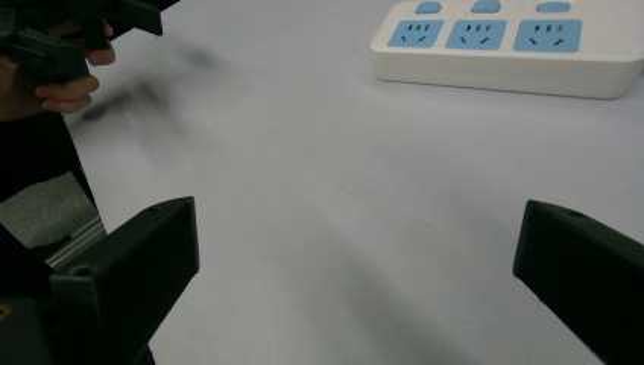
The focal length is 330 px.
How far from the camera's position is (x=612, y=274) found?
0.065 meters

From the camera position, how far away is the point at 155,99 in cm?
35.3

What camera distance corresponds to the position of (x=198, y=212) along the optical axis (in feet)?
0.800

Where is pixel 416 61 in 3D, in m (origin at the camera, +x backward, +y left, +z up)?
(-0.238, -0.069, 0.087)

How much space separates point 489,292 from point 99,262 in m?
0.161

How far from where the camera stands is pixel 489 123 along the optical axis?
215 millimetres

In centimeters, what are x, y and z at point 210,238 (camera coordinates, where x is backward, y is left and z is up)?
(-22.6, 7.6, -3.8)

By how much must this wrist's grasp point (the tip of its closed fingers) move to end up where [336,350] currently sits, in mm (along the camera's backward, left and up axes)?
(-51, 1, -77)

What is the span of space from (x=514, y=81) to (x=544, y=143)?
0.049 m

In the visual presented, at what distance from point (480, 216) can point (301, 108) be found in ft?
0.536

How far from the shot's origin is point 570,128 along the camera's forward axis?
0.196 m

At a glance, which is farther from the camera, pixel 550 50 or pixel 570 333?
pixel 550 50

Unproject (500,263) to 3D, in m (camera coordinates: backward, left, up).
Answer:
(-0.165, -0.090, -0.041)

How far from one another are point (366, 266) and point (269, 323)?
6.2 cm

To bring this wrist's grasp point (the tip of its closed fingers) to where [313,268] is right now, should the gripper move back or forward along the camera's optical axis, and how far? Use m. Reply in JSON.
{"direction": "forward", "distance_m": 0.080}

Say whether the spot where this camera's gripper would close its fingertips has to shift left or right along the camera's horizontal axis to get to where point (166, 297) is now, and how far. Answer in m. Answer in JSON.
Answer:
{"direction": "left", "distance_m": 0.045}

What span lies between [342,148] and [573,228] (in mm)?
174

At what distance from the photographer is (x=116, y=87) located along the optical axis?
393mm

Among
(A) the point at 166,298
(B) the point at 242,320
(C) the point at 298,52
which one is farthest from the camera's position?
(C) the point at 298,52

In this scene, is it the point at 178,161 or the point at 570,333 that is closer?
the point at 570,333

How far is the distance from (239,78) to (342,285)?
0.240m

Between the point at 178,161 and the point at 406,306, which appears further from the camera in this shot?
the point at 178,161

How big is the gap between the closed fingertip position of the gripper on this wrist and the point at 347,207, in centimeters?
9.8

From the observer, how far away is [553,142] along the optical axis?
19.4cm

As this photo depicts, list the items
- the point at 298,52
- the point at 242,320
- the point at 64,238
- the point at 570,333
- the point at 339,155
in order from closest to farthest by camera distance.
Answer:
the point at 570,333
the point at 242,320
the point at 339,155
the point at 298,52
the point at 64,238

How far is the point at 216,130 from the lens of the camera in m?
0.294

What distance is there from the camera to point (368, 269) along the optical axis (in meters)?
0.183
